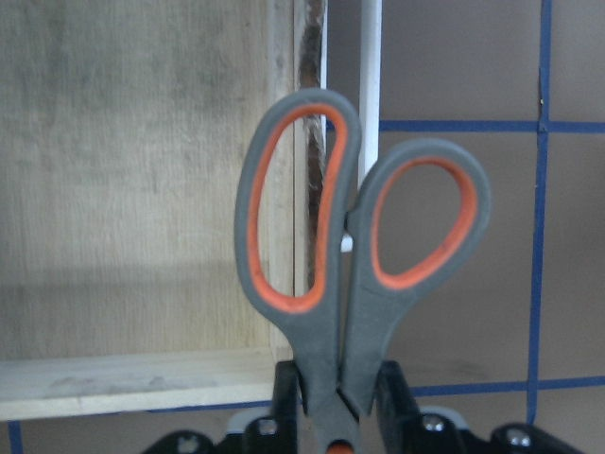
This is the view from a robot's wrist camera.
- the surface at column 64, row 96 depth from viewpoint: 0.237 m
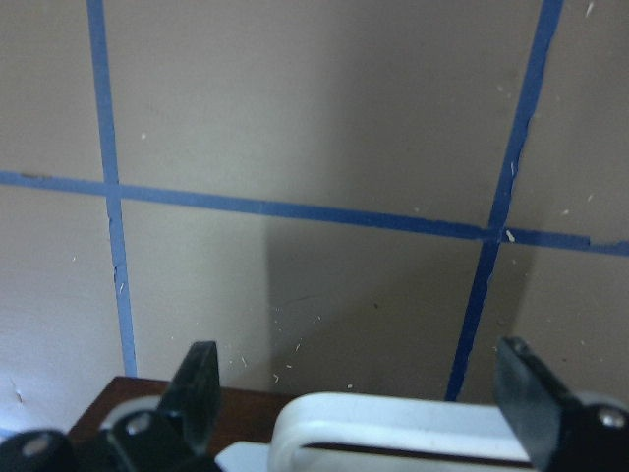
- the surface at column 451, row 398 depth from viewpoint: 0.322 m
